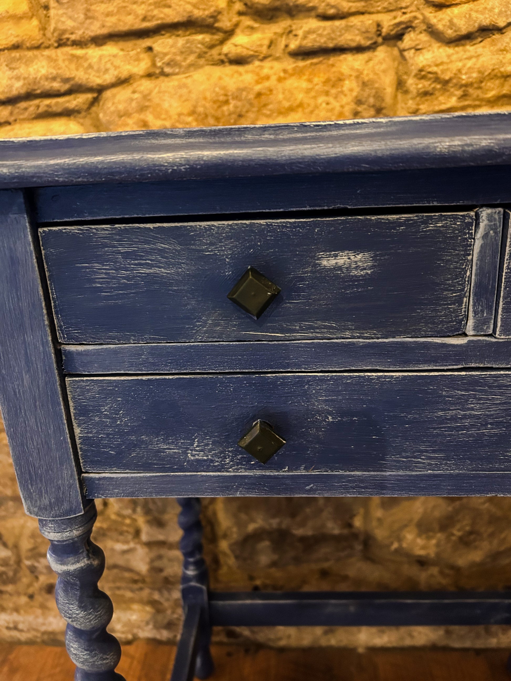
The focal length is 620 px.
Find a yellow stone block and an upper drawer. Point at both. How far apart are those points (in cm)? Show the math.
Yellow stone block: pixel (258, 93), depth ≈ 74.5 cm
Upper drawer: pixel (285, 253), depth ≈ 45.4 cm
Difference in the image plane ≈ 23.3 cm
Depth difference = 74.5 − 45.4 = 29.1 cm
Total distance = √(difference in the image plane² + depth difference²) = √(23.3² + 29.1²) = 37.3 cm
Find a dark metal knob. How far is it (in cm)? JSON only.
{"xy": [253, 292], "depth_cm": 45.0}
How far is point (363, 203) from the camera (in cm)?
44.2
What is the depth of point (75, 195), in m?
0.452
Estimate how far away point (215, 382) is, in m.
0.485
